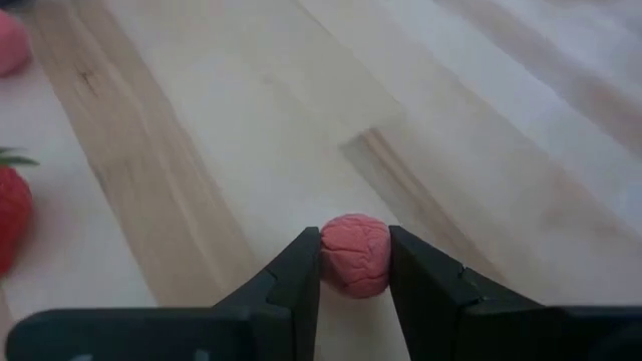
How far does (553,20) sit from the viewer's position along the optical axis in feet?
0.705

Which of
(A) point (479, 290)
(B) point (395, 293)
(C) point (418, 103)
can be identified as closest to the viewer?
(A) point (479, 290)

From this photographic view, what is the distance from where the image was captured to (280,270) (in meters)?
0.073

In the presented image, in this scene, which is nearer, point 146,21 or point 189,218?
point 189,218

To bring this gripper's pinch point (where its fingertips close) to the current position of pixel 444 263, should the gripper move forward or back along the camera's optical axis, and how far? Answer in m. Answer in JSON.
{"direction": "back", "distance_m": 0.033}

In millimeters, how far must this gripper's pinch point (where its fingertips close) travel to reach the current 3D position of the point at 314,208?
25

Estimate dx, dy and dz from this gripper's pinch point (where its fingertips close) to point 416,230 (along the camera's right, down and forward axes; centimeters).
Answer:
(2.7, 0.0, 2.0)

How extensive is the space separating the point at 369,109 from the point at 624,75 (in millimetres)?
167

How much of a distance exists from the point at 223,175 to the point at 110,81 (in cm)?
7.2

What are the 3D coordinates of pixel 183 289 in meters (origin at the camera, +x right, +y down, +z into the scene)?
(-0.047, 0.036, 0.108)

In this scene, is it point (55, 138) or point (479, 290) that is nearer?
point (479, 290)

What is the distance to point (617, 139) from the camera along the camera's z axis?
0.168m

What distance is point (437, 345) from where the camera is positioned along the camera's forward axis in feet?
0.220

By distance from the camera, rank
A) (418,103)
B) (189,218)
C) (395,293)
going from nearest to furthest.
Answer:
(395,293) < (189,218) < (418,103)

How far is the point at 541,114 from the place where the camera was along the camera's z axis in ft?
0.558

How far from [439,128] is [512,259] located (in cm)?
6.6

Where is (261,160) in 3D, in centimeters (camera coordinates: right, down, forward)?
(-2.5, -0.9, 13.6)

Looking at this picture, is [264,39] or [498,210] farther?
[264,39]

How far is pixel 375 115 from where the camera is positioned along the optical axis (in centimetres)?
15.5

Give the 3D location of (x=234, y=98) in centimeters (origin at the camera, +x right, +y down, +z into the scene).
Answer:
(-4.1, -3.8, 15.0)

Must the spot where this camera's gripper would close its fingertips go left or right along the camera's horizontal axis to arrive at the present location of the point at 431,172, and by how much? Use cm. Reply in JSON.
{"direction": "right", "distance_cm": 3.7}

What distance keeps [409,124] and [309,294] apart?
0.106 metres

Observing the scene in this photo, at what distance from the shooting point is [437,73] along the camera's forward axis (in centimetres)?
17.5

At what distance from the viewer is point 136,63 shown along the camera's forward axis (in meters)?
0.153

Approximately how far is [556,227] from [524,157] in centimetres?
3.5

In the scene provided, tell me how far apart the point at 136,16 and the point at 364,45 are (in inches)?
4.76

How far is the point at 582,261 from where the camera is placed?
132 mm
